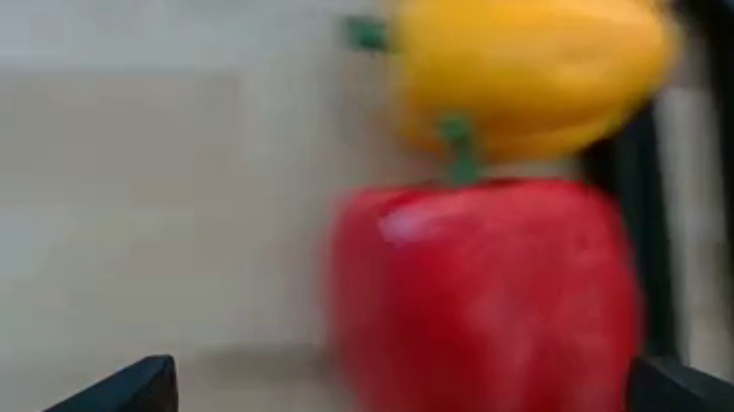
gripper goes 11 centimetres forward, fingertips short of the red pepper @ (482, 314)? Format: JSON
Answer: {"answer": false}
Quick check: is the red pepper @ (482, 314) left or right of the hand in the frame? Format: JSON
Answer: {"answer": "right"}
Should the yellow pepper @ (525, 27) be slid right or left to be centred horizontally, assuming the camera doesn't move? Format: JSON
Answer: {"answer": "left"}
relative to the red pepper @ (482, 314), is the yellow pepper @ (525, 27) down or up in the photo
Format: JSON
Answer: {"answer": "up"}
